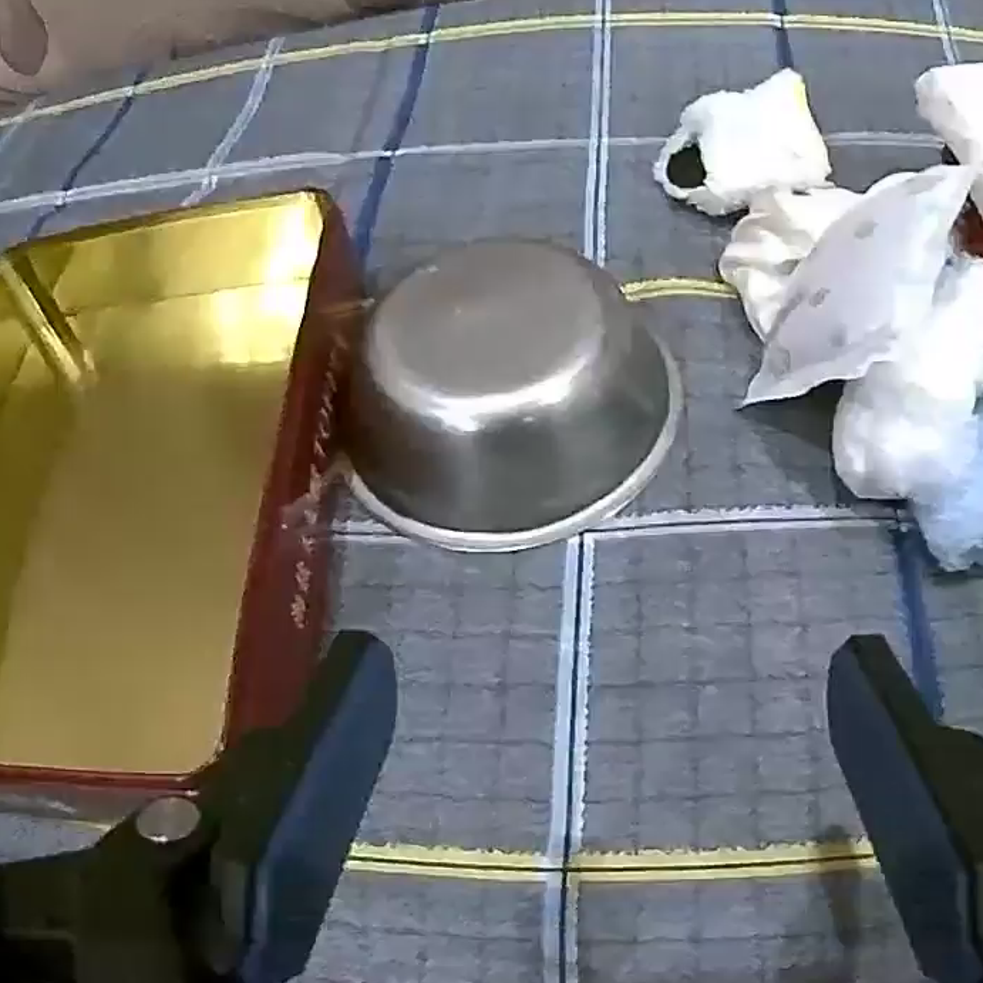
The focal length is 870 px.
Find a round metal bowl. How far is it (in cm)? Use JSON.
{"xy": [517, 394], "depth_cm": 26.8}
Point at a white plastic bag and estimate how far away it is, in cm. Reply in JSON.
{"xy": [855, 298], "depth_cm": 26.6}
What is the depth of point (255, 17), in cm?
49.3
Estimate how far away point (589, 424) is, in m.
0.277
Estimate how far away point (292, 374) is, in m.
0.261
